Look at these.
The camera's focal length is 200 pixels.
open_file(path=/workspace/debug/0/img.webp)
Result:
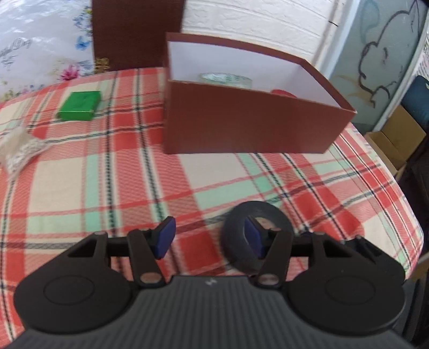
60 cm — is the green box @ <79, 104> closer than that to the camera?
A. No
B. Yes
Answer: B. Yes
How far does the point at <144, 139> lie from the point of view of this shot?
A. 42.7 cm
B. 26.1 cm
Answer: B. 26.1 cm
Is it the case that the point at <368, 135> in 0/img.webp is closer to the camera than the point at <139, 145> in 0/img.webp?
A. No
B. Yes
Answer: A. No
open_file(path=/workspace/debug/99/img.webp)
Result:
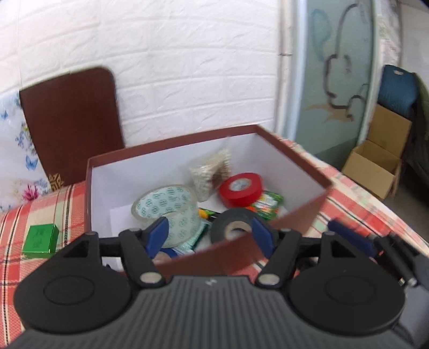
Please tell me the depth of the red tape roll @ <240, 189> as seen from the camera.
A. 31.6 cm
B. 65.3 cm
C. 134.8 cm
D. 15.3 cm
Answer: A. 31.6 cm
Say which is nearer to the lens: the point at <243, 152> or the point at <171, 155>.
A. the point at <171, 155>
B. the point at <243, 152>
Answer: A. the point at <171, 155>
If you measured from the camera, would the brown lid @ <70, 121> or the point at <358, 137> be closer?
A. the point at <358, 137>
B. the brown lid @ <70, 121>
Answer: B. the brown lid @ <70, 121>
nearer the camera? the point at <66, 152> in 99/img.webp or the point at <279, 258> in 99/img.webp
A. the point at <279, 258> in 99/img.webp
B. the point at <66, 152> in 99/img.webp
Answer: A. the point at <279, 258> in 99/img.webp
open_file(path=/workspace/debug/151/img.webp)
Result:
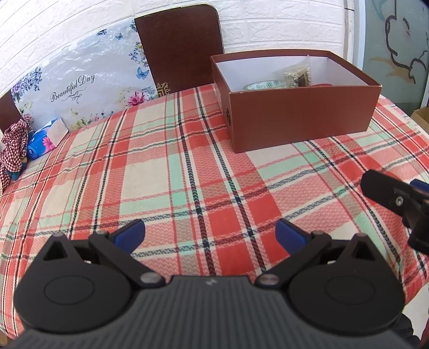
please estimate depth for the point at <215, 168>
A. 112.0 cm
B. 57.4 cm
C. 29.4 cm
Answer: C. 29.4 cm
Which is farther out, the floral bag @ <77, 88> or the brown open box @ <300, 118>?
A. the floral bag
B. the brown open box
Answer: A. the floral bag
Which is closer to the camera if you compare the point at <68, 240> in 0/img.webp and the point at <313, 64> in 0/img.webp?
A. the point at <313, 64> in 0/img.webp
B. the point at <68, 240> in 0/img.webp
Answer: B. the point at <68, 240> in 0/img.webp
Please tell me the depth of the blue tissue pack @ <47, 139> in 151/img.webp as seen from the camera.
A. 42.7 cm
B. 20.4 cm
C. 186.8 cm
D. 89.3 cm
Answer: A. 42.7 cm
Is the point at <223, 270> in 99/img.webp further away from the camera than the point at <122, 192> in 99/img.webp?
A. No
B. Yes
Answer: A. No
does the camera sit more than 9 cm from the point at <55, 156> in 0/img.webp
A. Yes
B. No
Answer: A. Yes
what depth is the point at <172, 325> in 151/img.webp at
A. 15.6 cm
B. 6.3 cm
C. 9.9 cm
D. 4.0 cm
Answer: D. 4.0 cm
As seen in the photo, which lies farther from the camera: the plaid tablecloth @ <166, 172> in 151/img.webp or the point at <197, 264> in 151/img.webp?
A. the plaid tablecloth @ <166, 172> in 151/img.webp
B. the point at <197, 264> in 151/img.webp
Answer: A. the plaid tablecloth @ <166, 172> in 151/img.webp
